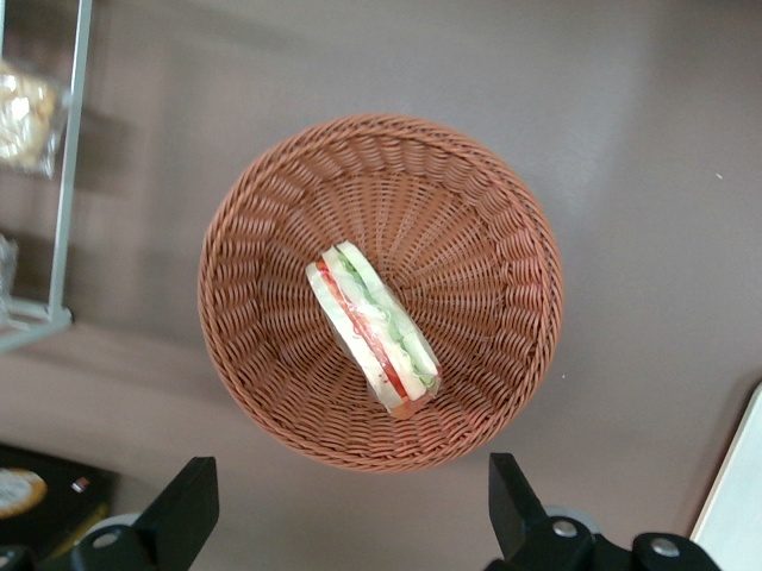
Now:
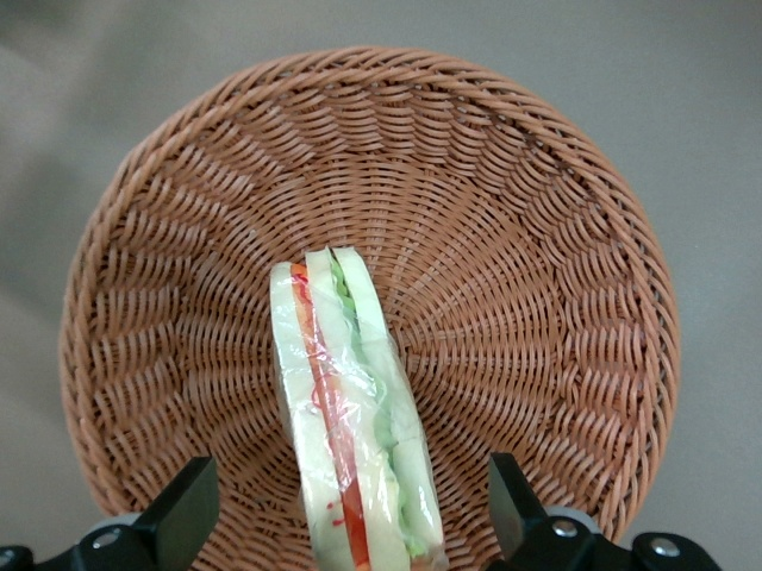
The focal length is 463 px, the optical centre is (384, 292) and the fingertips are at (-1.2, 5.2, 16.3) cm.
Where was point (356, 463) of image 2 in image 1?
[386, 353]
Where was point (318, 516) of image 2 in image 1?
[376, 381]
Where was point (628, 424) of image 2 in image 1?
[538, 314]
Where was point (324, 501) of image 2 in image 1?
[376, 374]
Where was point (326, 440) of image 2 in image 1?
[368, 347]
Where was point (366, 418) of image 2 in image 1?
[384, 330]
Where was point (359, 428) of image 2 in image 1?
[382, 336]
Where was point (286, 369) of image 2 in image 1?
[335, 321]
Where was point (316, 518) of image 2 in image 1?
[375, 382]
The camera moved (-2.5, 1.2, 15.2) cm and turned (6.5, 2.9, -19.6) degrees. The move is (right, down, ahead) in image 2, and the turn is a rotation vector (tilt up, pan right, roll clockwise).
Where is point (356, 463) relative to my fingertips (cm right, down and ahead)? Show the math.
Match in image 1: (386, 353)
Lens distortion: small
Corrected for the turn = (386, 353) rotated by (-6.5, -2.9, 19.6) degrees = (333, 400)
Shift in y = 400 − 463 = -63 px
Pixels from centre = 400 − 292 = 108 px
Depth = (focal length × move down − pixels from centre × move ahead) / shift = (463 × 1.2 − 108 × 15.2) / (-63) = (555.6 − 1641.6) / (-63) = -1086 / (-63) = 17.2 cm
Right of the camera = (x − centre x) × depth / focal length = (356 − 384) × 17.2 / 463 = -1.0 cm
Down from the camera = (y − centre y) × depth / focal length = (463 − 292) × 17.2 / 463 = 6.4 cm
From the fingertips = (right, down, depth) − fingertips = (-1.0, 6.4, 17.2) − (-1.2, 5.2, 16.3) = (0.2, 1.2, 0.9) cm
Would the fingertips close on that exact spot? maybe
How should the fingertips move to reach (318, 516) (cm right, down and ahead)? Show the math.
Match in image 1: (376, 381)
Lens distortion: small
Corrected for the turn = (376, 381) rotated by (-6.5, -2.9, 19.6) degrees = (313, 424)
Shift in y = 424 − 516 = -92 px
Pixels from centre = 424 − 292 = 132 px
Depth = (focal length × move down − pixels from centre × move ahead) / shift = (463 × 1.2 − 132 × 15.2) / (-92) = (555.6 − 2006.4) / (-92) = -1450.8 / (-92) = 15.8 cm
Right of the camera = (x − centre x) × depth / focal length = (318 − 384) × 15.8 / 463 = -2.3 cm
Down from the camera = (y − centre y) × depth / focal length = (516 − 292) × 15.8 / 463 = 7.6 cm
From the fingertips = (right, down, depth) − fingertips = (-2.3, 7.6, 15.8) − (-1.2, 5.2, 16.3) = (-1.1, 2.4, -0.5) cm
Would the fingertips close on that exact spot? no
